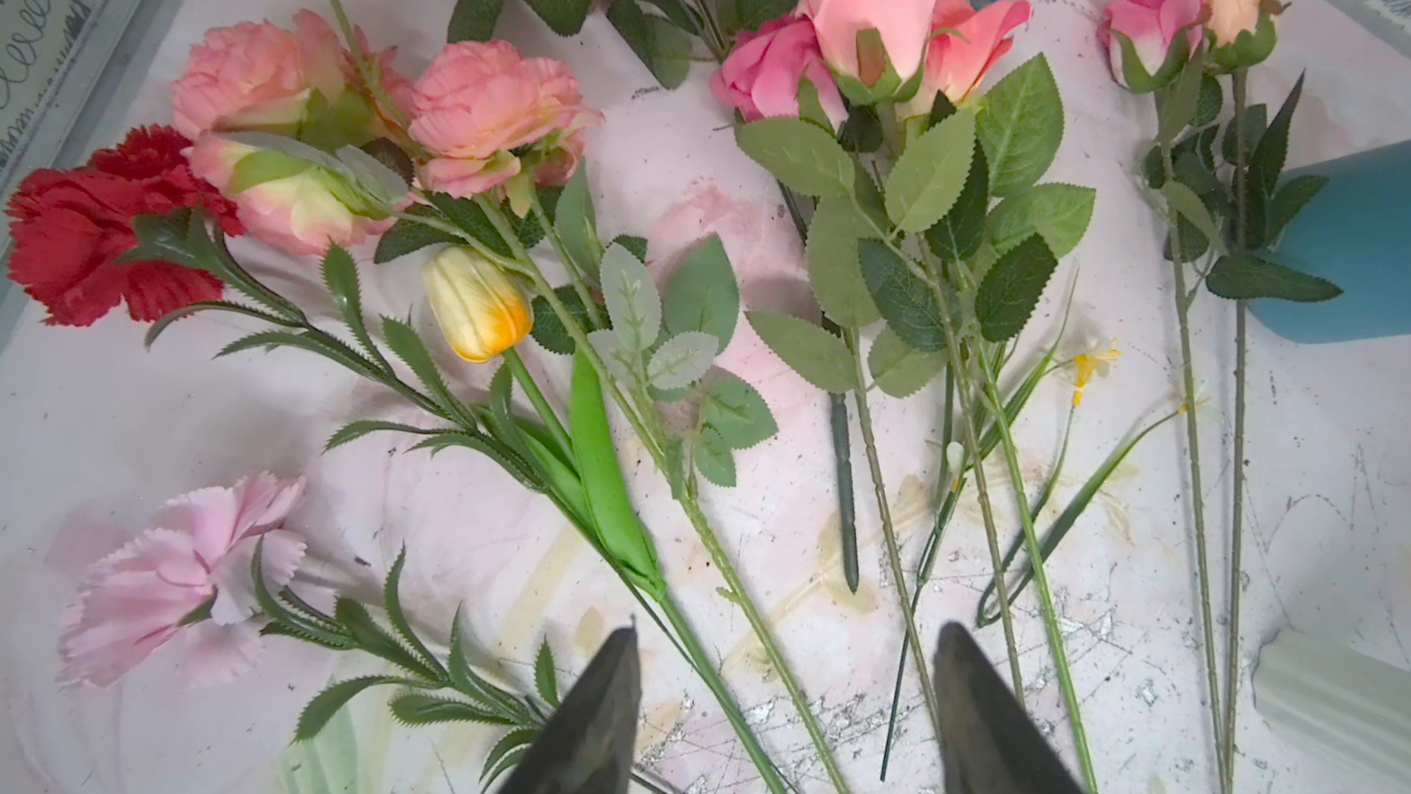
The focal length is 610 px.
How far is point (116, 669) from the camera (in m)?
0.181
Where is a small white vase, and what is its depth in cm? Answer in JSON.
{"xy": [1362, 725], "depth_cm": 30.0}
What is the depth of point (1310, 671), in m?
0.330
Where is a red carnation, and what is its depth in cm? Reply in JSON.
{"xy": [69, 210], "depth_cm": 18.3}
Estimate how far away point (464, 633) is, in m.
0.250
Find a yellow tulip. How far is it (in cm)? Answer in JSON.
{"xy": [478, 304], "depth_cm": 23.2}
